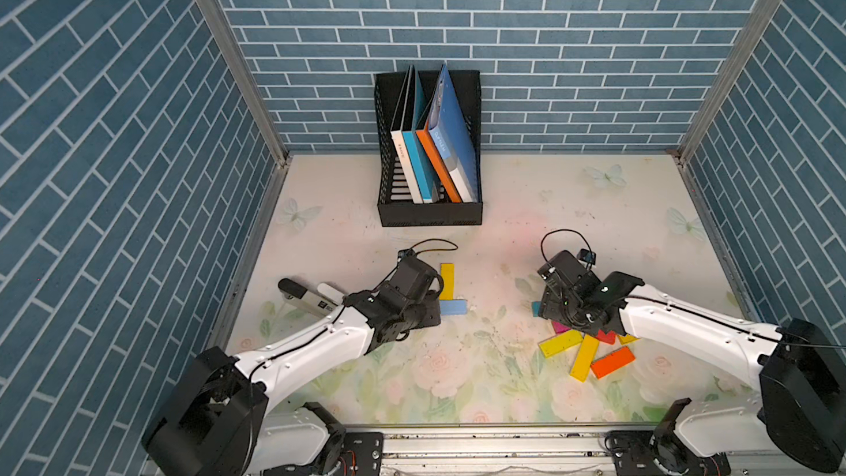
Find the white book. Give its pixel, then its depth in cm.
(399, 140), 86.0 cm
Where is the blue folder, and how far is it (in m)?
(455, 147), 0.965 m
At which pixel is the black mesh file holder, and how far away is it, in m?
(429, 158), 0.920 m
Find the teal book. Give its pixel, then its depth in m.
(419, 155), 0.898 m
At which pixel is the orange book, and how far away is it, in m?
(454, 198), 1.013 m
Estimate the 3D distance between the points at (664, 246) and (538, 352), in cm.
43.3
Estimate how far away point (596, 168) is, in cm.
121.5
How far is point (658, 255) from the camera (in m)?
1.036
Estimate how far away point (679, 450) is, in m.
0.653
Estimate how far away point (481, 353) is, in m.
0.874
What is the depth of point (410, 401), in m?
0.818
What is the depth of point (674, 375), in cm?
84.7
